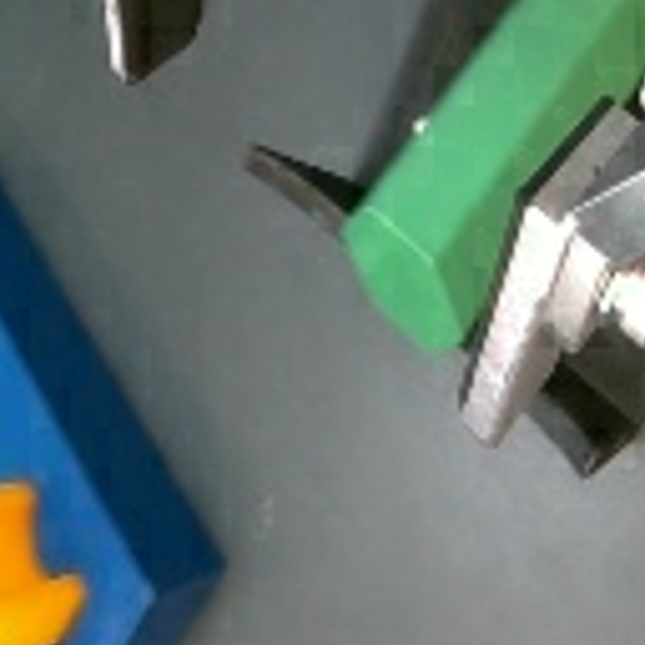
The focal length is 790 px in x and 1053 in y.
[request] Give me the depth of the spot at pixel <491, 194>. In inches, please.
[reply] 8.0 in
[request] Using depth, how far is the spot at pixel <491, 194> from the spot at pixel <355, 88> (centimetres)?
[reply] 11.9 cm
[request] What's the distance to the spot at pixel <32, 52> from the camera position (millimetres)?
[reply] 396 mm
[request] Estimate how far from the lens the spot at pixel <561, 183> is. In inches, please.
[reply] 4.2 in
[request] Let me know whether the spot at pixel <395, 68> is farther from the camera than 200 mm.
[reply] yep
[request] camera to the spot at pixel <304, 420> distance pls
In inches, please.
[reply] 12.6 in
